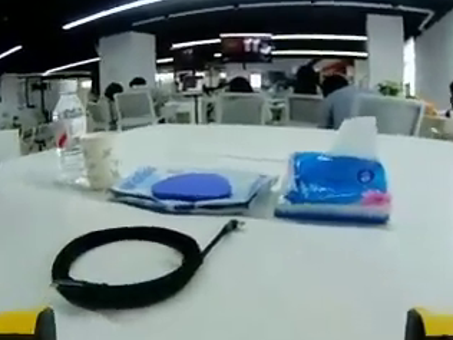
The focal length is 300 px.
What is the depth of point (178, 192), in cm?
39.5
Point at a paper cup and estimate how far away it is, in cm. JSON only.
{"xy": [102, 170], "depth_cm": 44.0}
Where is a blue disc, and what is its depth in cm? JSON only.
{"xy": [185, 187], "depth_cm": 40.9}
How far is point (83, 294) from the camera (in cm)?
18.7
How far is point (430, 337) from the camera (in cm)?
7.0
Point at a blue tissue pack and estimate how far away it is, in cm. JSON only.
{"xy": [328, 187], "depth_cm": 33.1}
